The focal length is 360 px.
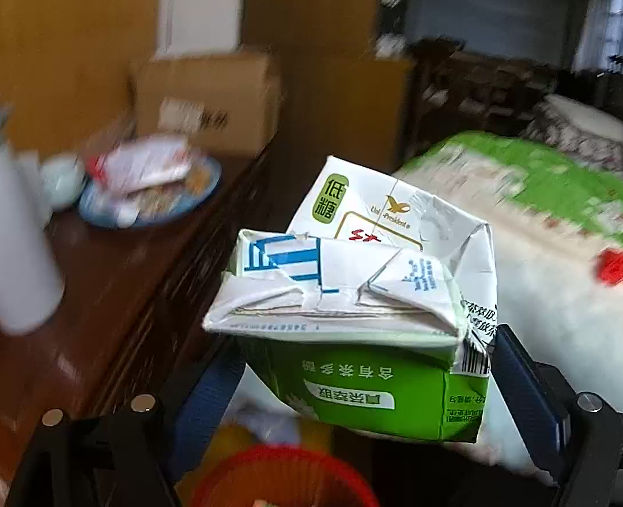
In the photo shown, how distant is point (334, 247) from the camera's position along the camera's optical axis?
98mm

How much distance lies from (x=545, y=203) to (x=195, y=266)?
2.187ft

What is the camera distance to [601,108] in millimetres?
2121

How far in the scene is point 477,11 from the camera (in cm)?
289.1

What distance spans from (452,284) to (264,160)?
1006 mm

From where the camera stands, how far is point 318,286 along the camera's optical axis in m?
0.09

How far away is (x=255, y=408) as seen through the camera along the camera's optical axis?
45.4 cm

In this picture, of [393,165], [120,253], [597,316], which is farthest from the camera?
[393,165]

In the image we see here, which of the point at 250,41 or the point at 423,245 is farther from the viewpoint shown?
the point at 250,41

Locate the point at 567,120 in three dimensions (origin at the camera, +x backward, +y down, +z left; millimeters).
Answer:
(-1585, -785, -1480)

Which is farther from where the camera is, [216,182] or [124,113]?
[124,113]

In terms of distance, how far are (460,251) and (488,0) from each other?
13.929 feet

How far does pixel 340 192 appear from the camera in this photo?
12.8 cm

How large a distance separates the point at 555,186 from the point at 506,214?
25.1cm

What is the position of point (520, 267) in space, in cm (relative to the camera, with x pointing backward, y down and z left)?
(-38.3, 2.0, -25.4)

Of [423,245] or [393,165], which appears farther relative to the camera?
[393,165]

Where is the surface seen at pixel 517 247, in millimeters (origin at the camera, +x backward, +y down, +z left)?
(-419, -5, -273)

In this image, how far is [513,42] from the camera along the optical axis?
295.4 centimetres

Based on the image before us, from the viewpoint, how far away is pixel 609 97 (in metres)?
1.98

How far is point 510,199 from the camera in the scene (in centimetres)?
52.7

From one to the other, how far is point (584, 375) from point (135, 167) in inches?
30.47

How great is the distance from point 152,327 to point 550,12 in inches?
178.61

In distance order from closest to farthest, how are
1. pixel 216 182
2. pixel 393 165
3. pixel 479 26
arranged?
pixel 216 182 < pixel 393 165 < pixel 479 26
